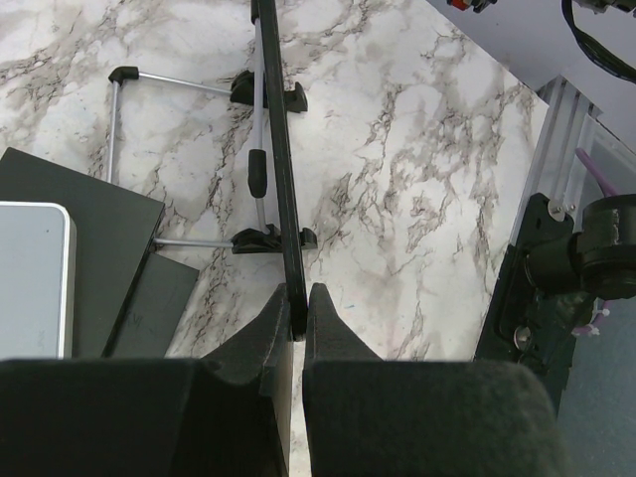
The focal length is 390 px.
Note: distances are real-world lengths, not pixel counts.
From pixel x=347, y=215 to pixel x=271, y=235 it is 9 centimetres.
From where the picture was taken, pixel x=547, y=268 is about 42 centimetres away.
Pixel x=271, y=235 lies at roughly 33 centimetres from the camera.
Looking at pixel x=617, y=410 and pixel x=267, y=218, the one further back is pixel x=617, y=410.
Pixel x=347, y=215 lies at roughly 38 centimetres from the camera.
The depth at pixel x=32, y=348 is 20 centimetres.
